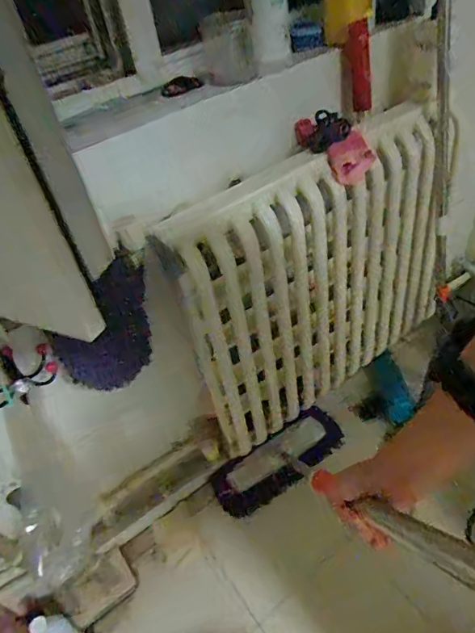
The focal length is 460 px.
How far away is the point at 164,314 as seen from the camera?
797 millimetres

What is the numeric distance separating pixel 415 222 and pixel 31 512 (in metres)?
1.010

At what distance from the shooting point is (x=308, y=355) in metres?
1.111

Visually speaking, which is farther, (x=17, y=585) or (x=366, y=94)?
(x=17, y=585)

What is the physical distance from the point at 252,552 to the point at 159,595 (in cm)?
23.7

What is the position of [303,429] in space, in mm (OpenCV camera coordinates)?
(192, 331, 1337)

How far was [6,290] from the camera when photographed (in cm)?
59.7

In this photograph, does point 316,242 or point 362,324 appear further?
point 362,324

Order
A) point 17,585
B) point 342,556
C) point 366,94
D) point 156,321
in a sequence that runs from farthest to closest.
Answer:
point 342,556, point 17,585, point 366,94, point 156,321

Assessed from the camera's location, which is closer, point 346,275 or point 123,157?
point 123,157

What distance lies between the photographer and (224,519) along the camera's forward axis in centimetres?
117.0

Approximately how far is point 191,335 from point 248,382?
0.718ft

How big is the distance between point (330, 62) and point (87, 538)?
1.082 m

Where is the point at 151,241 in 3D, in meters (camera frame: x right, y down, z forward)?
(-0.128, -0.112, 0.682)

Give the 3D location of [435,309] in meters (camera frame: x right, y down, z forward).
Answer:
(0.538, -0.019, 1.245)

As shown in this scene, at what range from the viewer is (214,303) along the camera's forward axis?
2.803 feet

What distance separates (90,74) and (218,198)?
28.0 cm

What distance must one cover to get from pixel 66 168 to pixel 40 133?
6.5 cm

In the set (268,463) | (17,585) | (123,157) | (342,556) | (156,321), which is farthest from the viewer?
(268,463)

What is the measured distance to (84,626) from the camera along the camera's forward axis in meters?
1.015

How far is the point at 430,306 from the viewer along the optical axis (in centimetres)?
123.5

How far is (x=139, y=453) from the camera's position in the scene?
1025mm

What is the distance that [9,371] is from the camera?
2.202ft
